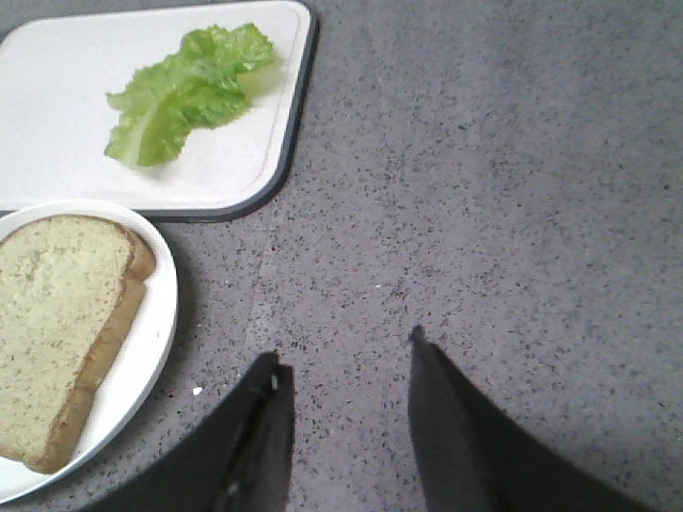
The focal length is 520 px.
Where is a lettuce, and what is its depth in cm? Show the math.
Pixel: (188, 91)
Edges: (106, 153), (264, 36)
Size in the image = sqrt((264 - 106)^2 + (153 - 36)^2) = 197 px
True size: about 14.5 cm
Distance = focal length * true size / size in the image = 520 * 14.5 / 197 = 38.3 cm
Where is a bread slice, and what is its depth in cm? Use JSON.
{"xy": [75, 271], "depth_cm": 30.8}
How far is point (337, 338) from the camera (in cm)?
28.5
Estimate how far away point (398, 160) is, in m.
0.349
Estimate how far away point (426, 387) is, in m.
0.095
